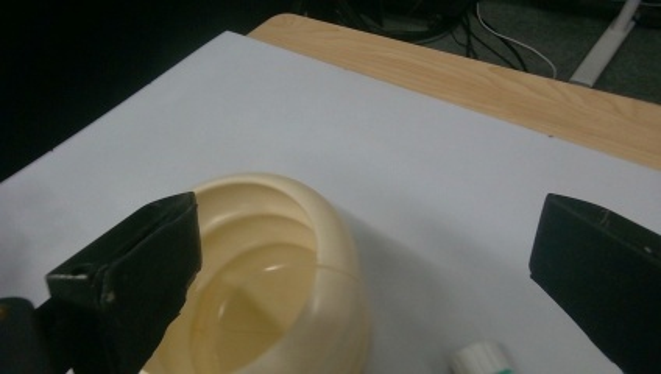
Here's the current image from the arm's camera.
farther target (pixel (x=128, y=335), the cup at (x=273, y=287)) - The cup at (x=273, y=287).
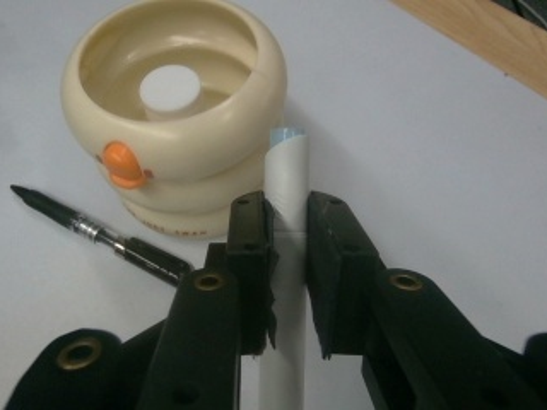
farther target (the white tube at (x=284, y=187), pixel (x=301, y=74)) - Pixel (x=301, y=74).
